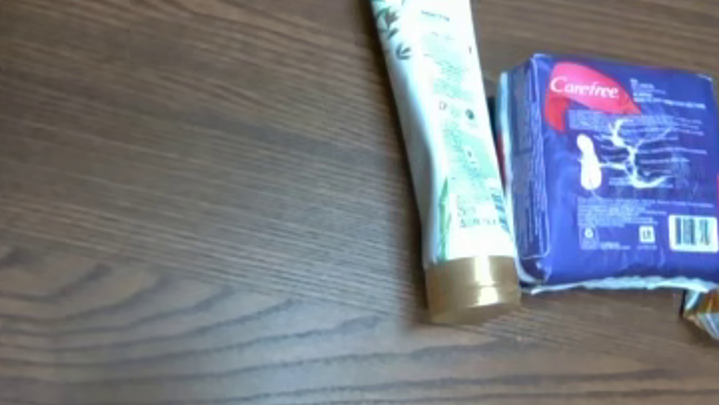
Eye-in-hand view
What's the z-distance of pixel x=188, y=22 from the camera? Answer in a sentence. The estimated depth of pixel x=188, y=22 from the camera is 37.2 cm.
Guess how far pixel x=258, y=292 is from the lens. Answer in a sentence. Relative to the camera, pixel x=258, y=292 sits at a depth of 33.8 cm.
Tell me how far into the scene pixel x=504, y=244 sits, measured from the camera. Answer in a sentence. Looking through the camera, pixel x=504, y=244 is about 32.6 cm away.
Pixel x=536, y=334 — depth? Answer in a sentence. Pixel x=536, y=334 lies at roughly 36.5 cm from the camera.
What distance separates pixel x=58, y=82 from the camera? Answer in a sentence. The z-distance from the camera to pixel x=58, y=82 is 34.6 cm.
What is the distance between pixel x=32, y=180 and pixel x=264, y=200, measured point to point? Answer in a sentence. Going straight from pixel x=32, y=180 to pixel x=264, y=200 covers 11.4 cm.
